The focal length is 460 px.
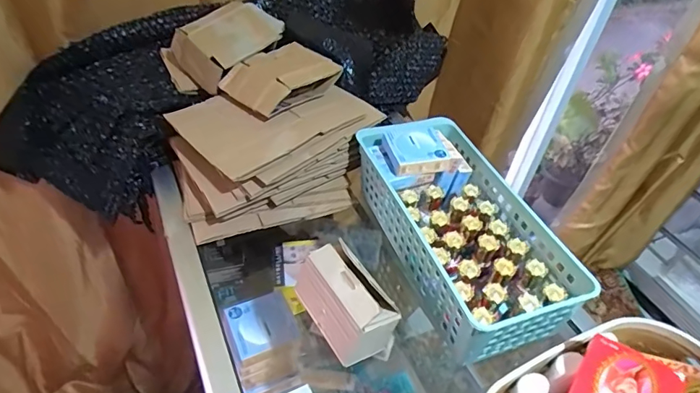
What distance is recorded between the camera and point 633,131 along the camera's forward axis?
4.082 ft

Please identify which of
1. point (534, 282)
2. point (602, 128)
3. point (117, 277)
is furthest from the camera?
point (602, 128)

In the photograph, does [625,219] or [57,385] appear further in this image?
[625,219]

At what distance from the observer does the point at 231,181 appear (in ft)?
1.682

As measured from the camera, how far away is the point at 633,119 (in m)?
1.227

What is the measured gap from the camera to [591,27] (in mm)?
1117

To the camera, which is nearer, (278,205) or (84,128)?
(278,205)

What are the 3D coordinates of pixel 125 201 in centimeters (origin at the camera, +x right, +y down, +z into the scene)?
(-32.0, 0.7, 65.9)

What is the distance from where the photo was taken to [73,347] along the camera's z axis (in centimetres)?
108.3

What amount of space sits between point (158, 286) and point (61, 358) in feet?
0.958

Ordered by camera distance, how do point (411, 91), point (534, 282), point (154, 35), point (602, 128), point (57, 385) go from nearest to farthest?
1. point (534, 282)
2. point (154, 35)
3. point (411, 91)
4. point (57, 385)
5. point (602, 128)

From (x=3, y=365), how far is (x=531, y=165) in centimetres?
140.5

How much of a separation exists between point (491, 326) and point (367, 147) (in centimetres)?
26.7

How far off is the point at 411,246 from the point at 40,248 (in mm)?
754

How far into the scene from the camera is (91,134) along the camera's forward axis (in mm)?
628

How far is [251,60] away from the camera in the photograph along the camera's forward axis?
605mm

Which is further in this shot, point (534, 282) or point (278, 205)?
point (278, 205)

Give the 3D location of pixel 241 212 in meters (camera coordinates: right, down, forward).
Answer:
(-0.130, 0.020, 0.556)

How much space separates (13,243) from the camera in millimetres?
841

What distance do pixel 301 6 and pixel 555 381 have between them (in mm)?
623

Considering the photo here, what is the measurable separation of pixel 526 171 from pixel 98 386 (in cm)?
140.0

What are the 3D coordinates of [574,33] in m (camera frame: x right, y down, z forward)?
(0.443, -0.322, 0.913)

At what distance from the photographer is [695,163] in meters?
1.396
